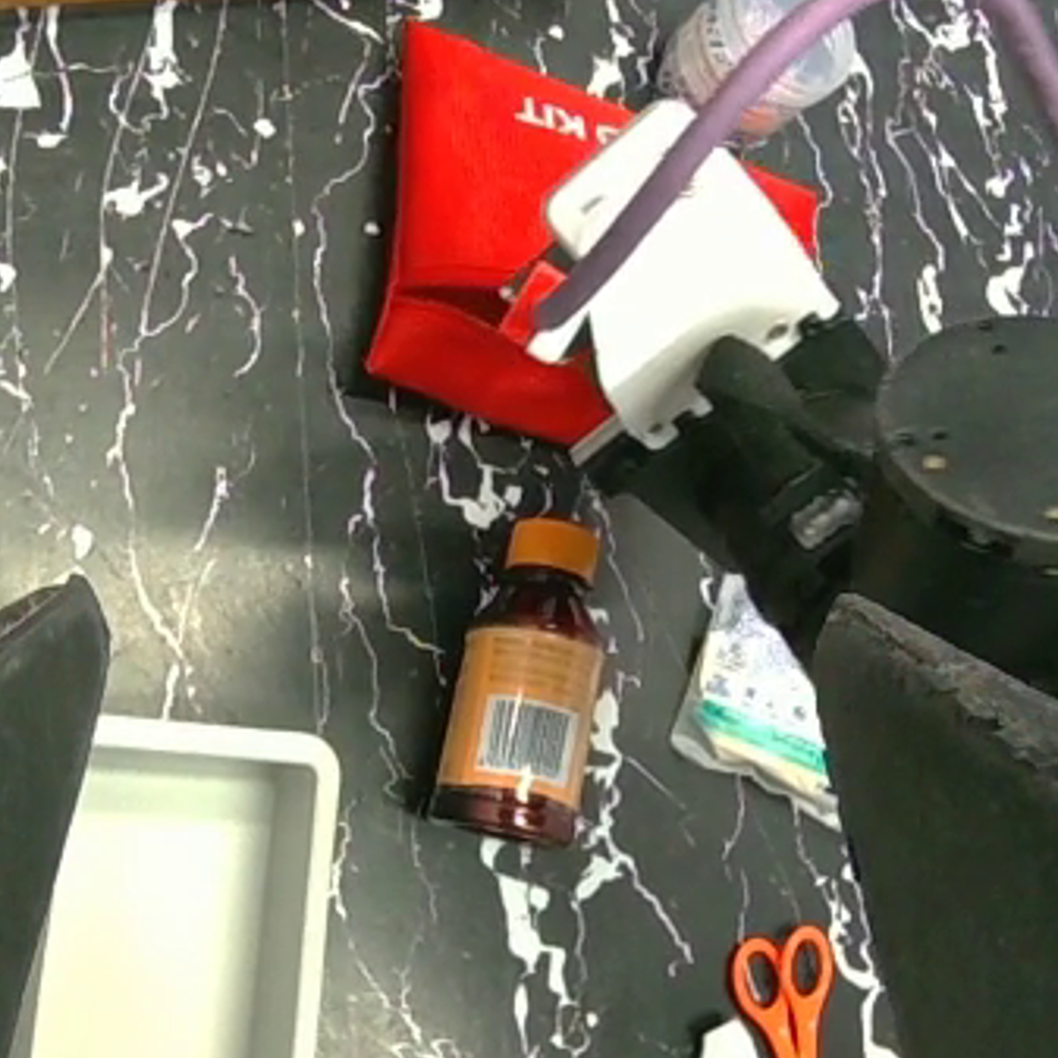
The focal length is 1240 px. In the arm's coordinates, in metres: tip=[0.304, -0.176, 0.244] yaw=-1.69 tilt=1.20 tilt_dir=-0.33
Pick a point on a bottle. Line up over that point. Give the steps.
Bottle: at (513, 758)
Going straight down, the gripper lands at: (74, 735)
Offset right in the image: about 0.116 m
Offset up in the image: about -0.004 m
Image right, in the arm's axes = (cos(yaw), sin(yaw)) = (cos(-1.69), sin(-1.69)) = (-0.119, -0.993)
Image up, in the arm's axes = (-sin(yaw), cos(yaw)) = (0.993, -0.119)
Move = offset right * image right + offset up * image up = 0.116 * (-0.119, -0.993) + (-0.004) * (0.993, -0.119) = (-0.018, -0.115) m
New position = tip + move = (0.304, -0.176) + (-0.018, -0.115) = (0.286, -0.291) m
Length of the move = sqrt((-0.018)^2 + (-0.115)^2) = 0.116 m
Lined up already (within 0.02 m)? 0.116 >= 0.02, so no
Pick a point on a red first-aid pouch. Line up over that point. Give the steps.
Red first-aid pouch: at (494, 133)
Going straight down, the gripper lands at: (74, 735)
Offset right in the image: about 0.115 m
Offset up in the image: about 0.204 m
Image right, in the arm's axes = (cos(yaw), sin(yaw)) = (cos(-1.69), sin(-1.69)) = (-0.119, -0.993)
Image up, in the arm's axes = (-sin(yaw), cos(yaw)) = (0.993, -0.119)
Move = offset right * image right + offset up * image up = 0.115 * (-0.119, -0.993) + 0.204 * (0.993, -0.119) = (0.189, -0.138) m
New position = tip + move = (0.304, -0.176) + (0.189, -0.138) = (0.493, -0.314) m
Length of the move = sqrt(0.189^2 + (-0.138)^2) = 0.234 m
Lined up already (within 0.02 m)? 0.234 >= 0.02, so no
